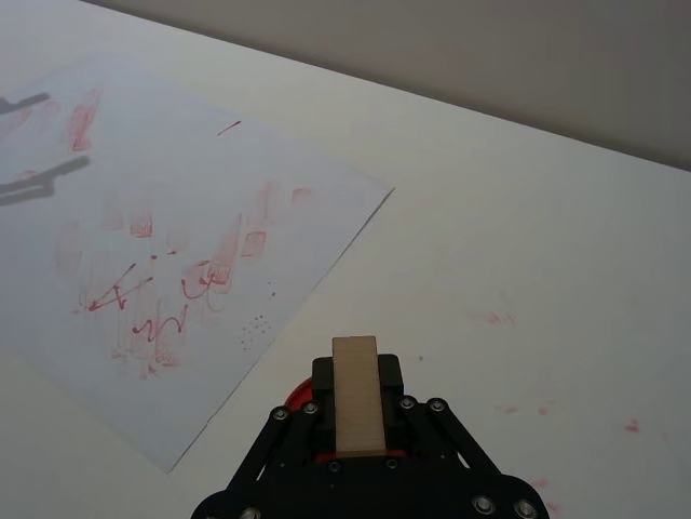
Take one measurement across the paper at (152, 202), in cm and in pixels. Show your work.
Actual span ≈ 20.9 cm
Opposite edges: (30, 358), (224, 111)
Span in pixels = sqrt((224 - 30)^2 + (358 - 111)^2) = 314 px
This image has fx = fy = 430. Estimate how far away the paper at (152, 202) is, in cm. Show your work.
Distance from the camera = focal length * actual span / span in pixels = 430 * 20.9 / 314 = 28.6 cm
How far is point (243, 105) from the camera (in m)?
0.33
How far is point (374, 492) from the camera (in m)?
0.10
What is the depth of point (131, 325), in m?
0.22
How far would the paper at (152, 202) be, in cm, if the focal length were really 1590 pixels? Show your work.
Distance from the camera = focal length * actual span / span in pixels = 1590 * 20.9 / 314 = 105.8 cm
